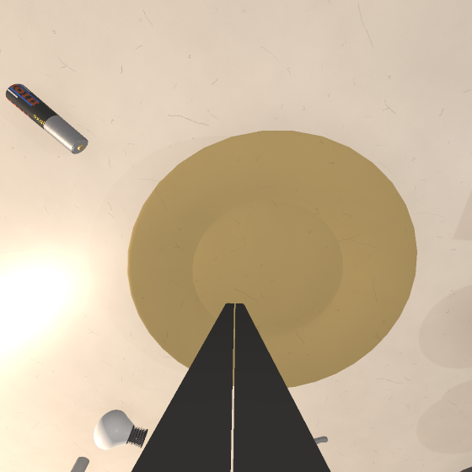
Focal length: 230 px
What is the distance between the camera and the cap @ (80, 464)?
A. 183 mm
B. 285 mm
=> B
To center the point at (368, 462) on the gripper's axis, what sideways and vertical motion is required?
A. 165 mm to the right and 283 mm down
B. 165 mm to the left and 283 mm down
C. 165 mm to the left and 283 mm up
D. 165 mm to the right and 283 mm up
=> A
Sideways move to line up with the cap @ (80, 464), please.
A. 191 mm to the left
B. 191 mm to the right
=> A
